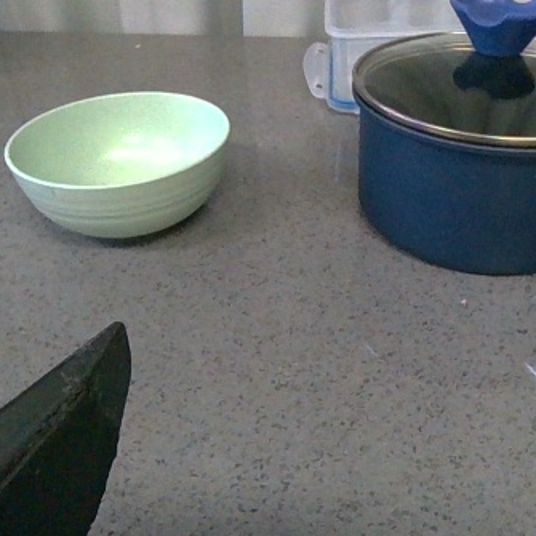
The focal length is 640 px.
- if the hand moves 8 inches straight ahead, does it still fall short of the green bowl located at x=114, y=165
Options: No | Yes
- Yes
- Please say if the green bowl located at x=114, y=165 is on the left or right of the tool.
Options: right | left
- left
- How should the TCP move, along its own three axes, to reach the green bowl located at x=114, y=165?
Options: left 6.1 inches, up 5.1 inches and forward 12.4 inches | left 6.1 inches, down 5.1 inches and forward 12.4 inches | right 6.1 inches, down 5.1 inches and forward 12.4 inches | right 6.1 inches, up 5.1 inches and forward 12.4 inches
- left 6.1 inches, down 5.1 inches and forward 12.4 inches
